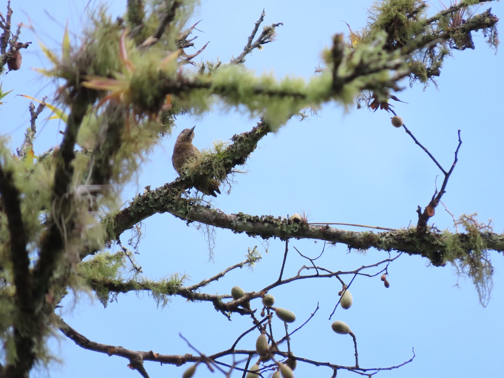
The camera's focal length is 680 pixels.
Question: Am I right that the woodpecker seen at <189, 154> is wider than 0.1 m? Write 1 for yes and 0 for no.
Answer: 0

